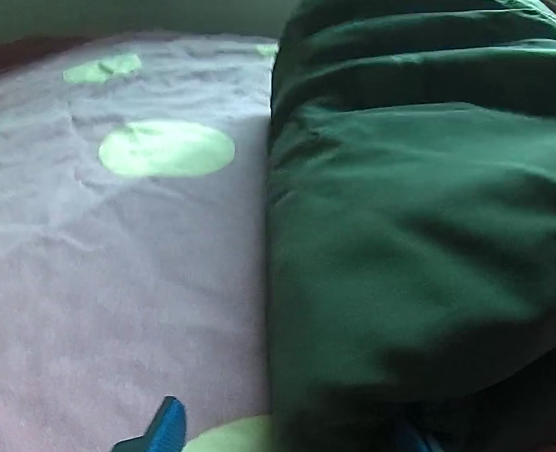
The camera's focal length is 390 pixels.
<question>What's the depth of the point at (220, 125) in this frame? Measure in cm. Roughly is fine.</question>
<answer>33</answer>
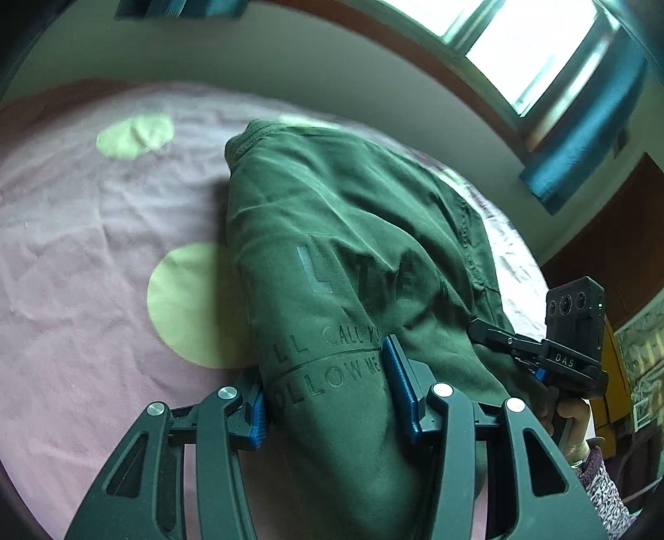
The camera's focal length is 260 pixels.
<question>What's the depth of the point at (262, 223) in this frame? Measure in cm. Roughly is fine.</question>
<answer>12</answer>
